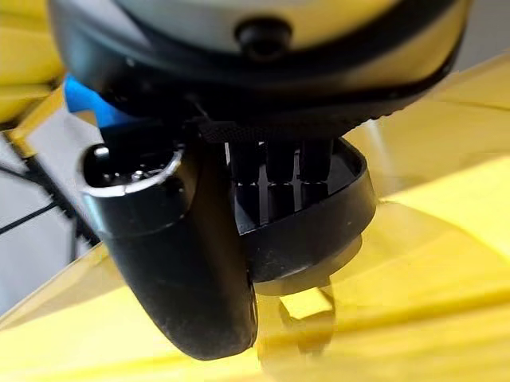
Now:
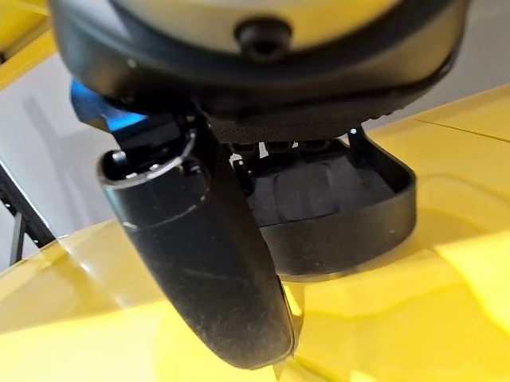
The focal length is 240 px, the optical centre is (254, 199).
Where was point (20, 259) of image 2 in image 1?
[77, 259]
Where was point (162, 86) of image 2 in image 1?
on the gripper
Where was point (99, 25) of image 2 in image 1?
on the gripper
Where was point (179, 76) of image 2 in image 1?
on the gripper
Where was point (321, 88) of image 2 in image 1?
on the gripper
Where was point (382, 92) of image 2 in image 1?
on the gripper
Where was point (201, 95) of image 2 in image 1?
on the gripper
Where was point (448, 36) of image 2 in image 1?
on the gripper
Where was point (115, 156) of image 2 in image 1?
on the gripper
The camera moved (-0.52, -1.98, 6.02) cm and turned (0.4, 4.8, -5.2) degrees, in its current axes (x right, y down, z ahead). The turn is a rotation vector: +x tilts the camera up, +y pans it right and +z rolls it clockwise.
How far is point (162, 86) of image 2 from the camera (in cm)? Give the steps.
In image 1: it moves with the camera, so can't triangulate
Depth ≈ 4.7 cm
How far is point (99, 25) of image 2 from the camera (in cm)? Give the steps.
In image 1: it moves with the camera, so can't triangulate
Depth ≈ 4.1 cm
